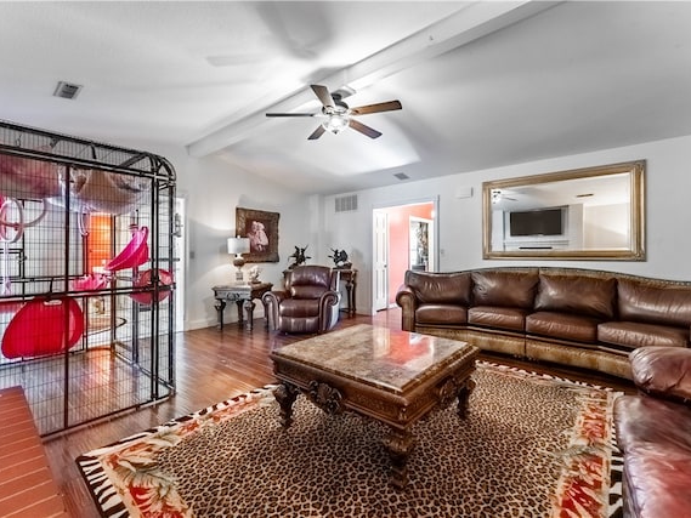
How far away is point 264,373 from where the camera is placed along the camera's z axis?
3117mm

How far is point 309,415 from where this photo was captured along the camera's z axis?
7.47ft

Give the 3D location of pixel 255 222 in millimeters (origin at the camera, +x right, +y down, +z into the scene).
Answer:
(-1631, -661, 5873)

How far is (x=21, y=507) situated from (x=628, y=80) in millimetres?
4486

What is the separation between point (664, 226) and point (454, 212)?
93.4 inches

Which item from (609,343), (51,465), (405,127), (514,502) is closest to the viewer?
(514,502)

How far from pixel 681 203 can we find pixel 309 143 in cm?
433

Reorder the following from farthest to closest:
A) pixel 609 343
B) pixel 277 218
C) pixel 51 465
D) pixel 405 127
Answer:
pixel 277 218
pixel 405 127
pixel 609 343
pixel 51 465

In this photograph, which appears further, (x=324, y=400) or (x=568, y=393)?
(x=568, y=393)

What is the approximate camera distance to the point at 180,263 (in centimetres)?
497

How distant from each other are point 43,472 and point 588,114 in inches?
186

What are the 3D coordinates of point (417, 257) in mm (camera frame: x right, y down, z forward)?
(1806, -31, 8190)

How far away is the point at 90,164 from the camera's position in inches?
86.2

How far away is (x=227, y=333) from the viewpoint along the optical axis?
15.5 ft

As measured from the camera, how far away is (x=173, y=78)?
2.81 m

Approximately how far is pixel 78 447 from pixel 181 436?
0.59 metres

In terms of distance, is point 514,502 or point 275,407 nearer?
point 514,502

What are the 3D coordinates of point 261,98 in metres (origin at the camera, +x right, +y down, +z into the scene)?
(-0.87, -1.66, 3.36)

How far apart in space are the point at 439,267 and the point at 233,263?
11.1 feet

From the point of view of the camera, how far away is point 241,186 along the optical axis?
5692 mm

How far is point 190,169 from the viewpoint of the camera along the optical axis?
499 cm

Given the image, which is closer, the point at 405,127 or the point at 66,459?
the point at 66,459

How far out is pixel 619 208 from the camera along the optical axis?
380cm
